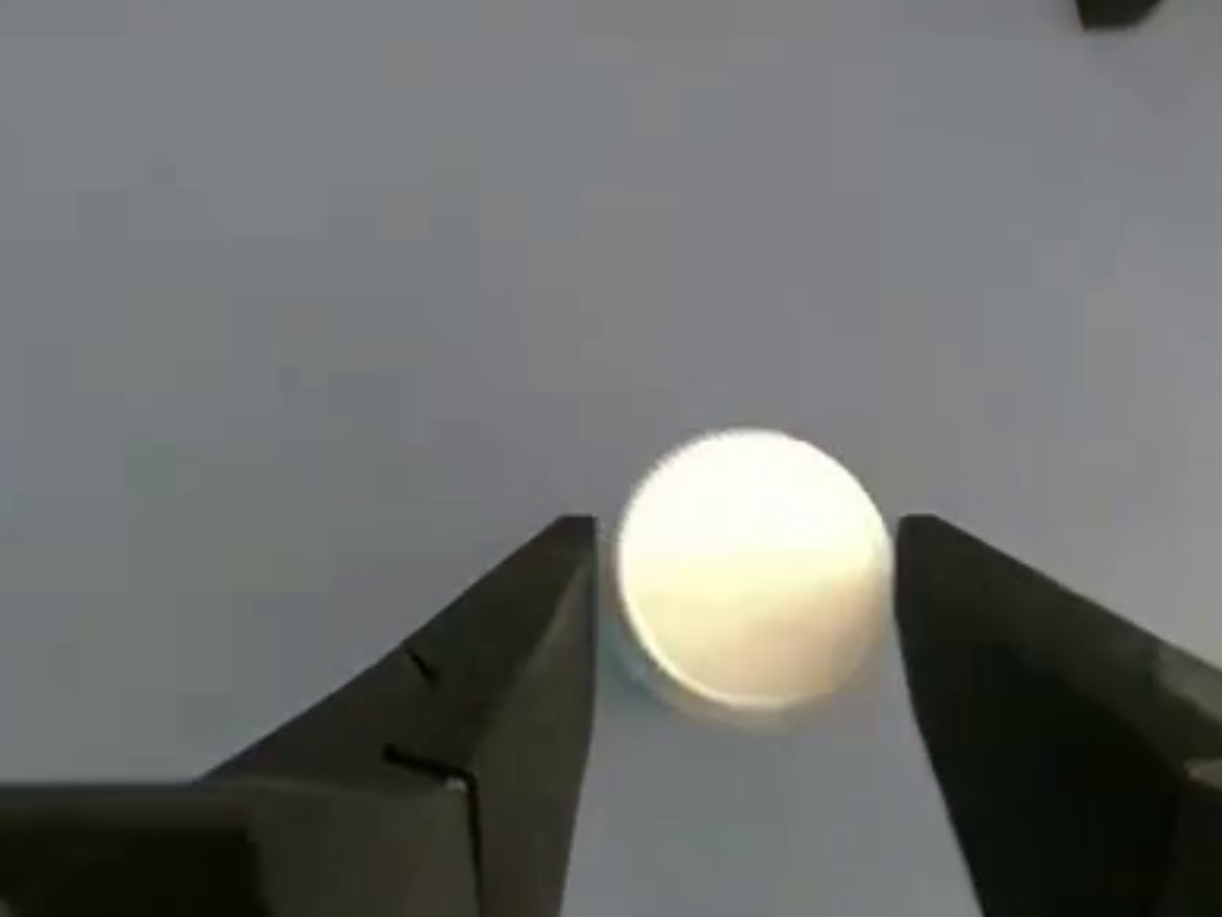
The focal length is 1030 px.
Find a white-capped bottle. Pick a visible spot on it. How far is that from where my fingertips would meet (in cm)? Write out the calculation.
Where the fingertips would meet: at (765, 574), depth ≈ 10.9 cm
White-capped bottle: at (751, 571), depth ≈ 9.7 cm
Forward = object depth − fingertip depth = 9.7 − 10.9 = -1.2 cm
Right of the fingertips ≈ -0.3 cm
Down from the fingertips ≈ -0.2 cm
Straight-line distance = √(forward² + right² + down²) = √((-1.2)² + (-0.3)² + (-0.2)²) = 1.3 cm
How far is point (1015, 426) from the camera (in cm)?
17.2
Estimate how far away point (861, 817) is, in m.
0.152
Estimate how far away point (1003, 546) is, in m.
0.166
